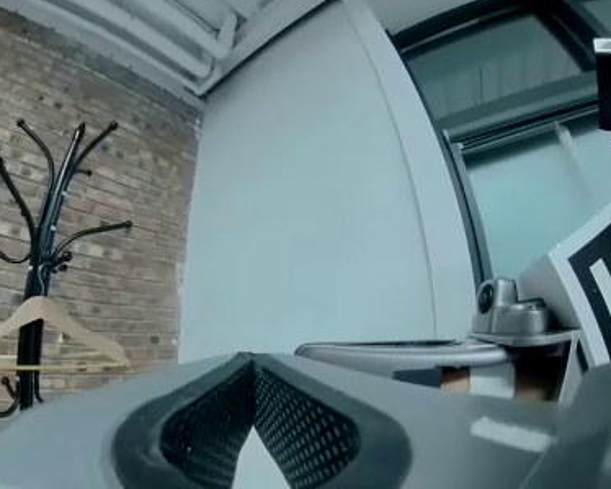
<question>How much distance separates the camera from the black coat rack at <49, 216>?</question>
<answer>Depth: 35.7cm.</answer>
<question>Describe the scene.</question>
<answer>The view looks upward in an indoor room with a brick wall on the left, a plain pale wall in the middle and dark-framed windows on the right. A rack with curved arms and a hanger stands by the bricks, and white pipes run along the ceiling. Grey device parts and the gripper's textured pads fill the foreground.</answer>
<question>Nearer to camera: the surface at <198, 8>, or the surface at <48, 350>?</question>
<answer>That would be the surface at <48, 350>.</answer>
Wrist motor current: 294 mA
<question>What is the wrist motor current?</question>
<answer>294 mA</answer>
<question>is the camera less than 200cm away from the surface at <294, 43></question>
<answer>Yes</answer>
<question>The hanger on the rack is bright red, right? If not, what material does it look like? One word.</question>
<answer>Wood</answer>
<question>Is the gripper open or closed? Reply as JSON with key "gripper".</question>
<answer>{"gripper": "closed"}</answer>
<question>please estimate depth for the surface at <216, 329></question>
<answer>About 89.0cm from the camera.</answer>
